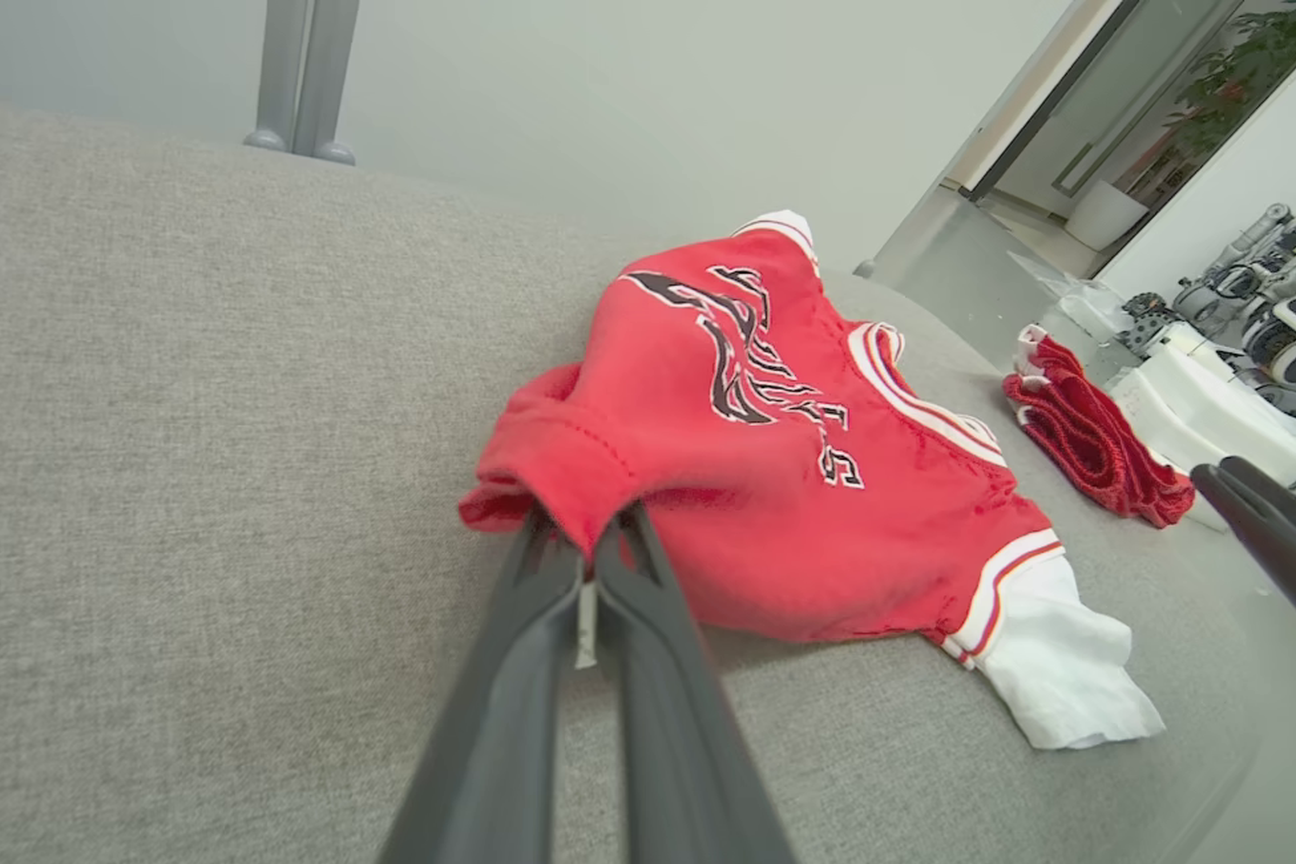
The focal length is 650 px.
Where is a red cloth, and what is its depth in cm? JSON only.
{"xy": [1070, 416], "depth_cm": 48.1}
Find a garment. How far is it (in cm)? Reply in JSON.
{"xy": [727, 453], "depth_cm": 22.0}
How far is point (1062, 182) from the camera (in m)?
4.13
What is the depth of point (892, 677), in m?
0.25
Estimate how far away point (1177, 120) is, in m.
3.60
